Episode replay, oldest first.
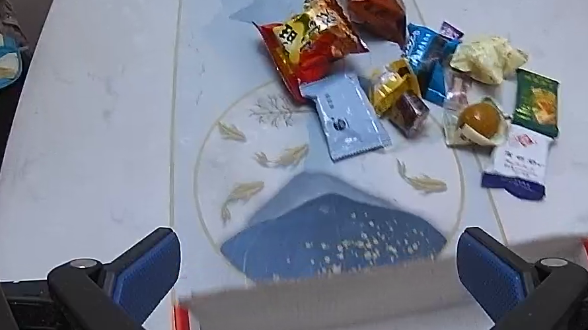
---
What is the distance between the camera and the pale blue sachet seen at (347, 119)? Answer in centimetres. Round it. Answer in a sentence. The depth is 47 cm.
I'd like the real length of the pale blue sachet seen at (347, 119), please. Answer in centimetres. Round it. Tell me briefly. Maybe 8 cm.
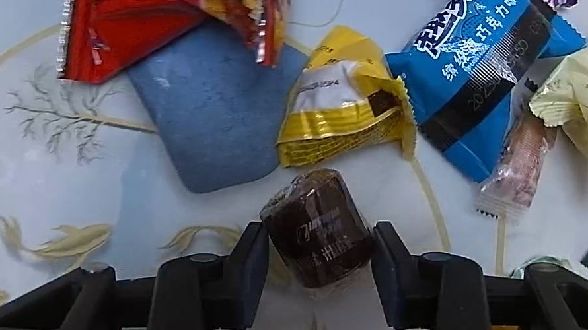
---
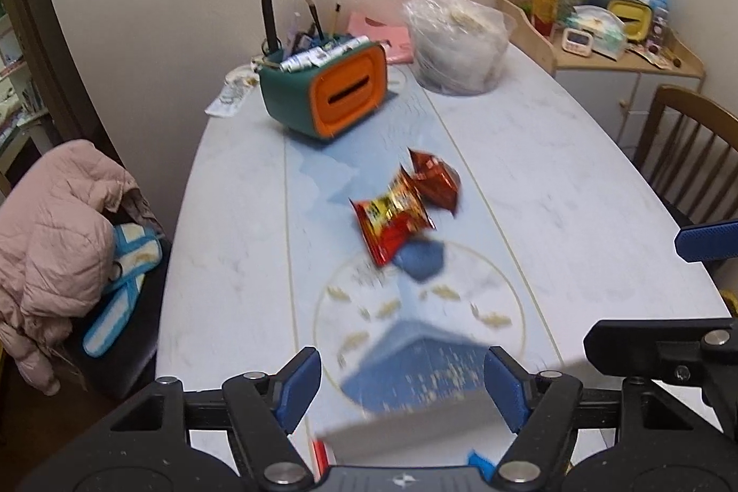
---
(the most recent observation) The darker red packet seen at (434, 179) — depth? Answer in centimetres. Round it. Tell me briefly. 54 cm, roughly.
